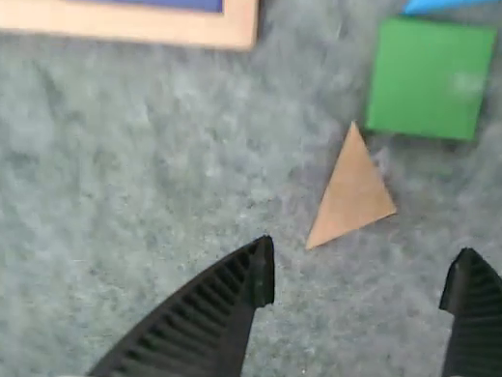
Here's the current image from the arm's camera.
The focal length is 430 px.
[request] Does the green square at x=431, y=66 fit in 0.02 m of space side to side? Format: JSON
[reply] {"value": false}
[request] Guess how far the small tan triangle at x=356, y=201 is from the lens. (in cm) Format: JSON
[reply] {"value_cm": 15.4}
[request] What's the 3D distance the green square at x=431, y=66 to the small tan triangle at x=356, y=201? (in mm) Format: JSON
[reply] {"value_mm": 51}
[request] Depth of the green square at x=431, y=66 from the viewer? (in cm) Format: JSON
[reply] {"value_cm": 13.7}
